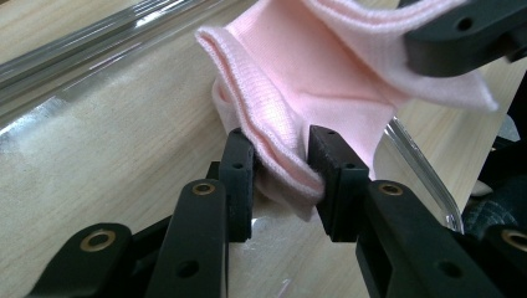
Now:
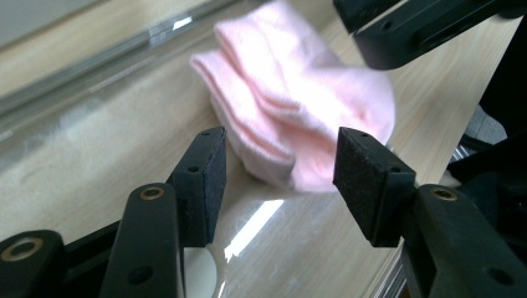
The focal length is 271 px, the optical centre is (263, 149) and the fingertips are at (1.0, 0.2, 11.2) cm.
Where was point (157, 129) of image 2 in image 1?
[142, 137]
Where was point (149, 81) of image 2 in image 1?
[131, 74]
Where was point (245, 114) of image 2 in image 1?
[262, 118]
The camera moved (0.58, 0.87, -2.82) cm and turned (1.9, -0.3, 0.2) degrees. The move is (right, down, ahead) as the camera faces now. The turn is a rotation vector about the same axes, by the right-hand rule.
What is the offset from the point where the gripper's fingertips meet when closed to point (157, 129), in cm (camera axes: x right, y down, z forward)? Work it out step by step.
Match in image 1: (142, 137)
Lens distortion: small
With the camera's turn undone = (142, 137) rotated by (-1.9, 0.3, -0.2) degrees = (144, 146)
Parallax in y = 146 - 129 = 17 px
Pixels from centre = 146 - 149 = -3 px
Depth = (focal length * move down - pixels from centre * move ahead) / parallax = (271 * 0.87 - (-3) * (-2.82)) / 17 = (235.77 - 8.46) / 17 = 227.31 / 17 = 13.4 cm
Right of the camera = (x - centre x) * depth / focal length = (157 - 263) * 13.4 / 271 = -5.2 cm
Down from the camera = (y - centre y) * depth / focal length = (129 - 149) * 13.4 / 271 = -1.0 cm
Offset = (right, down, depth) - fingertips = (-5.2, -1.0, 13.4) - (1.0, 0.2, 11.2) = (-6.2, -1.2, 2.2) cm
Between the fingers? no
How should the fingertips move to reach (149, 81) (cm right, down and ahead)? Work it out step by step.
Match in image 1: (131, 74)
Lens distortion: small
With the camera's turn undone = (131, 74) rotated by (-1.9, 0.3, -0.2) degrees = (134, 84)
Parallax in x = 134 - 149 = -15 px
Pixels from centre = 134 - 263 = -129 px
Depth = (focal length * move right - pixels from centre * move ahead) / parallax = (271 * 0.58 - (-129) * (-2.82)) / (-15) = (157.18 - 363.78) / (-15) = -206.6 / (-15) = 13.8 cm
Right of the camera = (x - centre x) * depth / focal length = (149 - 263) * 13.8 / 271 = -5.8 cm
Down from the camera = (y - centre y) * depth / focal length = (81 - 149) * 13.8 / 271 = -3.5 cm
Offset = (right, down, depth) - fingertips = (-5.8, -3.5, 13.8) - (1.0, 0.2, 11.2) = (-6.8, -3.7, 2.6) cm
Between the fingers? no
